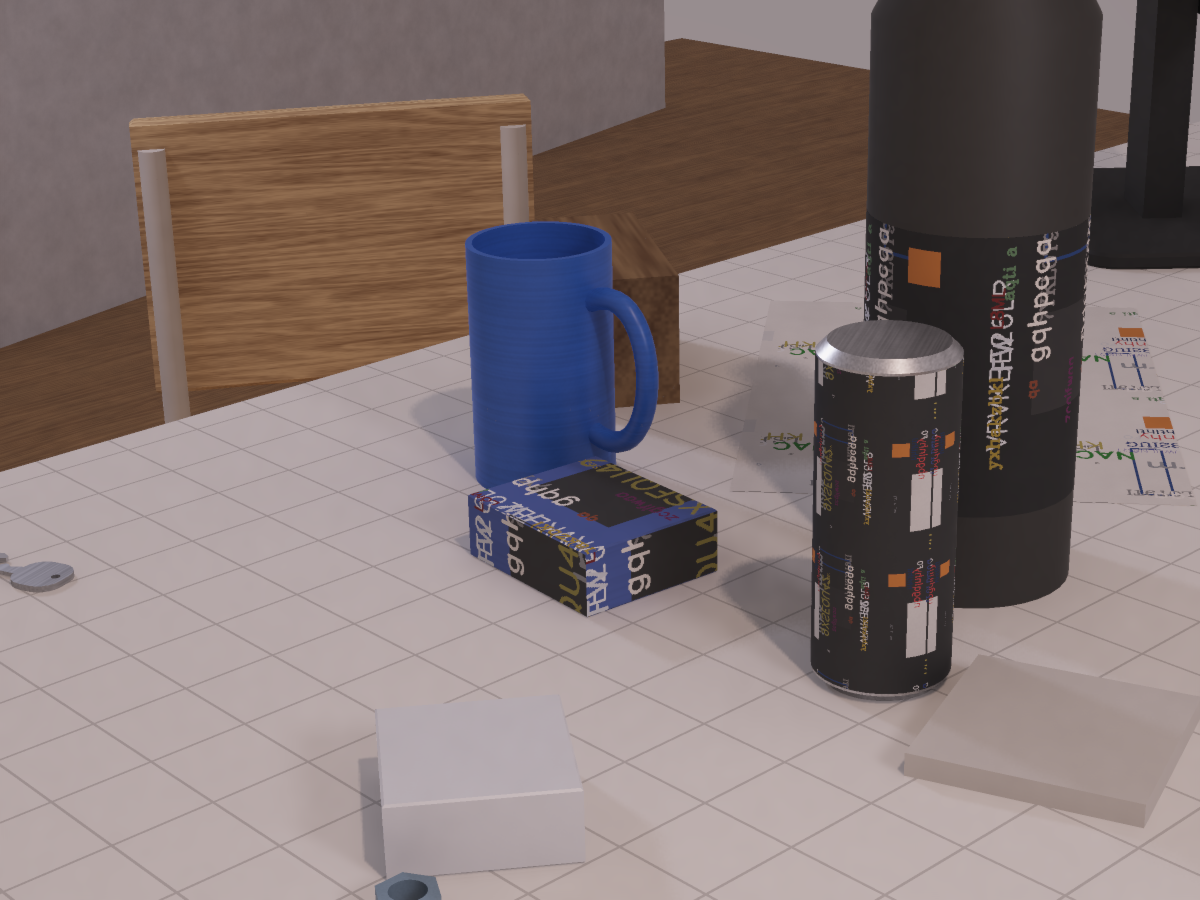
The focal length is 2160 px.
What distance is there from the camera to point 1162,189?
138.0cm

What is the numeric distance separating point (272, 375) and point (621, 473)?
1.46 m

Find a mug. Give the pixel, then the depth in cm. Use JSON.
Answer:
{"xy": [549, 350], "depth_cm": 96.7}

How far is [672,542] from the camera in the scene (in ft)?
2.93

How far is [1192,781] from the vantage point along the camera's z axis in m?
0.74

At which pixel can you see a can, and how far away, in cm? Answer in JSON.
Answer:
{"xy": [885, 507], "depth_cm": 77.0}

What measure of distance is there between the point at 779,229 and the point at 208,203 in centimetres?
283.4

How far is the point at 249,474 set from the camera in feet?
3.38

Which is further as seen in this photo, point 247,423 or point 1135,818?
point 247,423

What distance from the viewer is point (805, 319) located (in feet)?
4.06

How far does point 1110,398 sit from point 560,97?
476.4 centimetres

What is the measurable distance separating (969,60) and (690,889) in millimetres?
322

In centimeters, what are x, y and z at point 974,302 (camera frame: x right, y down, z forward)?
(14.4, -5.7, 82.9)

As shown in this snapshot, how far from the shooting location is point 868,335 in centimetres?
78.0

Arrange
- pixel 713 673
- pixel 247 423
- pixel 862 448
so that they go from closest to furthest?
pixel 862 448 → pixel 713 673 → pixel 247 423

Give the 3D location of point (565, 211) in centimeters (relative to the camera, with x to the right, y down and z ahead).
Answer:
(-8.2, -57.0, 516.2)

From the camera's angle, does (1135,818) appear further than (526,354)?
No

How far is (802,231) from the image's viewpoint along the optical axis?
495.0 centimetres

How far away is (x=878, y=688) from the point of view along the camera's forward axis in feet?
2.61
